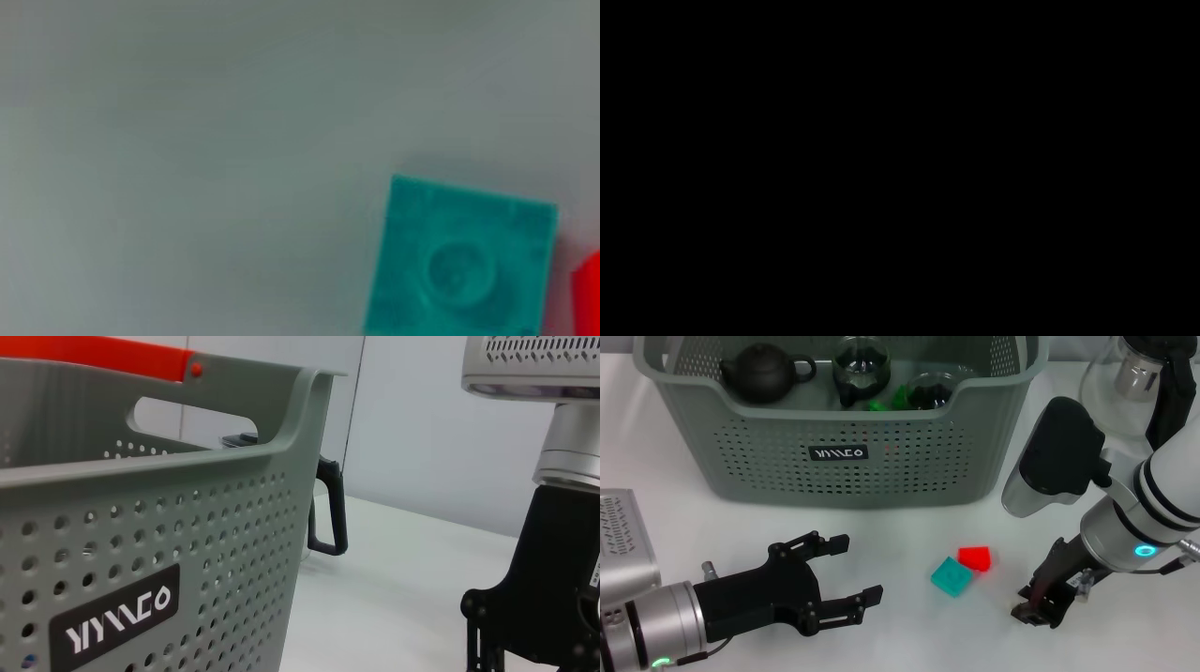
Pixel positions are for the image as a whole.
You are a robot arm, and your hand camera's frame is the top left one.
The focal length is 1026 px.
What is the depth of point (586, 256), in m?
0.21
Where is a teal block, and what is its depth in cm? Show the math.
Pixel: (462, 270)
Endpoints: (378, 257), (546, 288)
Size in the image = √((546 - 378)² + (288 - 257)²) = 171 px
True size ≈ 3.3 cm
Depth = focal length × true size / size in the image = 1026 × 3.3 / 171 = 19.8 cm
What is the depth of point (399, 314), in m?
0.20
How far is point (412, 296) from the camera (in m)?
0.20
